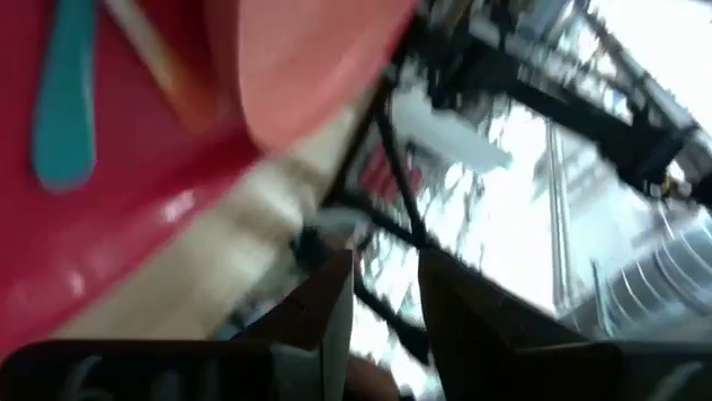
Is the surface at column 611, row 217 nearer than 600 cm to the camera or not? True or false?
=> True.
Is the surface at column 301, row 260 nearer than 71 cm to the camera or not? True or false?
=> False.
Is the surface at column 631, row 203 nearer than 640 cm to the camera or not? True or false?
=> True.
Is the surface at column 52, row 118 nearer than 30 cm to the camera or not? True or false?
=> True.
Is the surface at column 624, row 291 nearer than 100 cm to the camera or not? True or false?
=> False.
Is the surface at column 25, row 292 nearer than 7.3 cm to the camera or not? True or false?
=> False.
